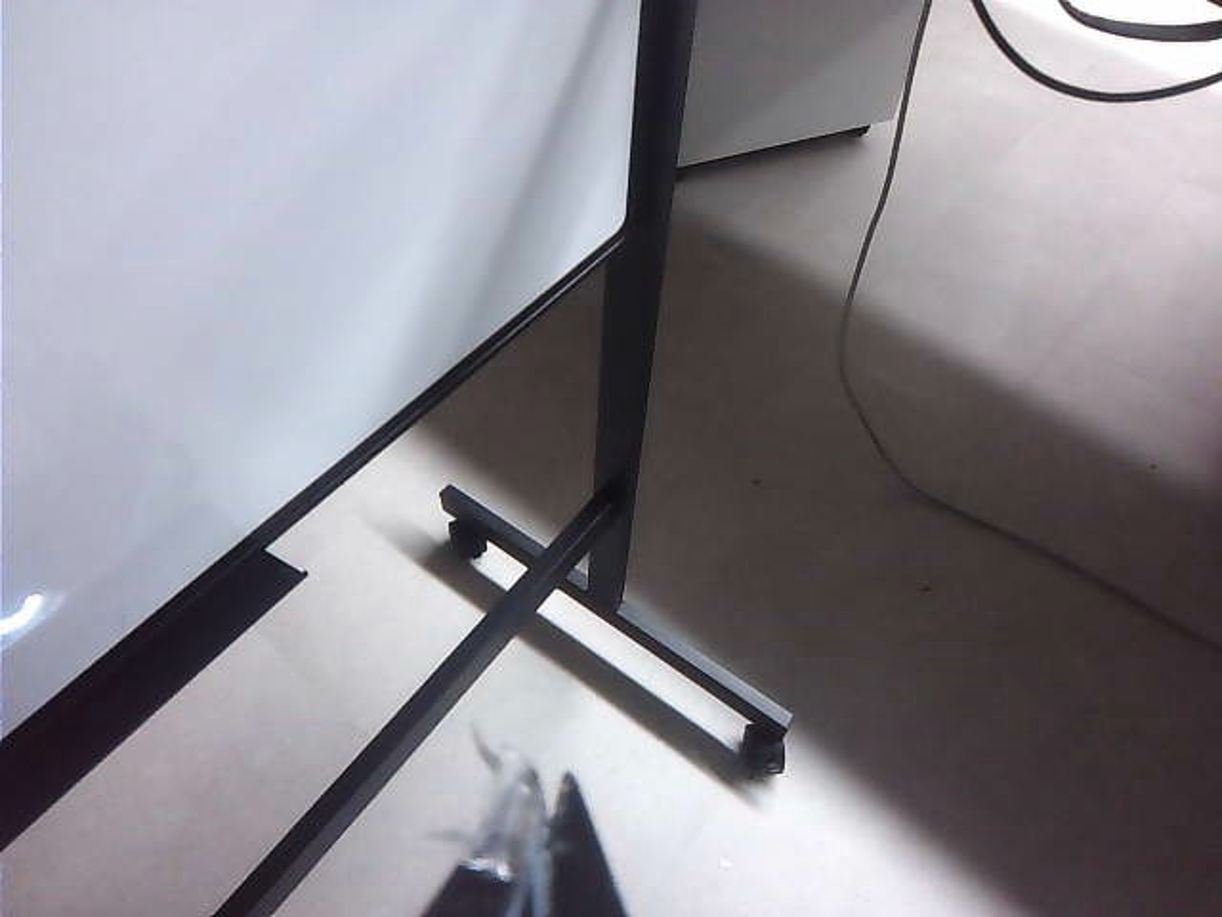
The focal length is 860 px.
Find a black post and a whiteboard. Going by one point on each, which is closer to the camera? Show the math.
Black post: pixel (642, 268), depth: about 63.1 cm
Whiteboard: pixel (277, 205), depth: about 33.2 cm
Compare the depths: 33.2 < 63.1
Closer to the camera: whiteboard
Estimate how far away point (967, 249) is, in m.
1.663
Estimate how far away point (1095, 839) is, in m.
1.020
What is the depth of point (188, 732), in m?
1.052
